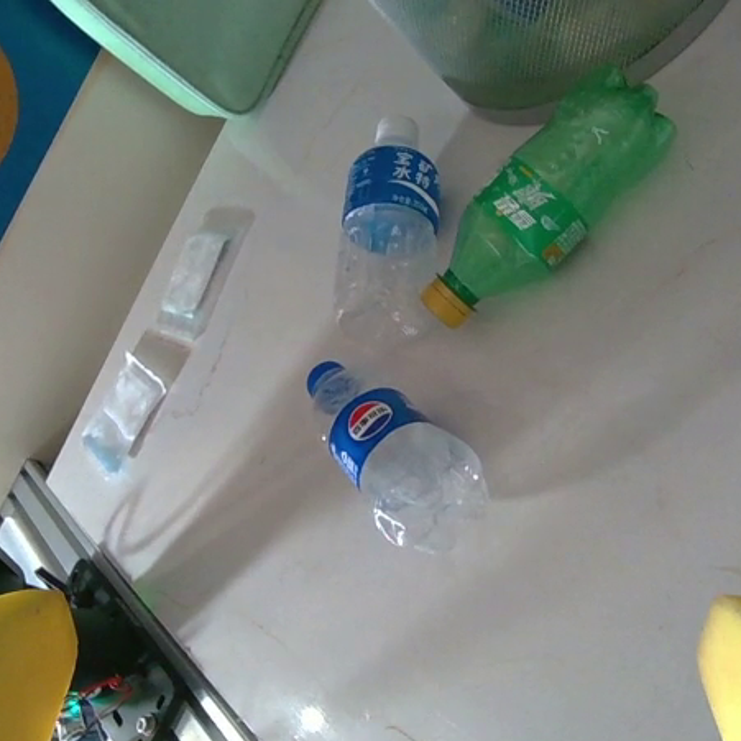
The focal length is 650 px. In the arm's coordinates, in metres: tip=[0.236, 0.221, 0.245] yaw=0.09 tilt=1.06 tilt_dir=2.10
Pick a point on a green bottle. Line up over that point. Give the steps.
Green bottle: at (554, 189)
Going straight down, the gripper lands at: (723, 674)
Error right in the picture ≈ -0.025 m
Error up in the picture ≈ 0.229 m
Picture right, in the arm's axes = (cos(yaw), sin(yaw)) = (cos(0.09), sin(0.09)) = (0.996, 0.090)
Picture up, in the arm's axes = (-sin(yaw), cos(yaw)) = (-0.090, 0.996)
Move = error right × picture right + error up × picture up = -0.025 × (0.996, 0.090) + 0.229 × (-0.090, 0.996) = (-0.046, 0.226) m
New position = tip + move = (0.236, 0.221) + (-0.046, 0.226) = (0.190, 0.447) m
Distance to move = √((-0.046)² + 0.226²) = 0.231 m
Lined up before the move (within 0.02 m)? 0.231 ≥ 0.02, so no
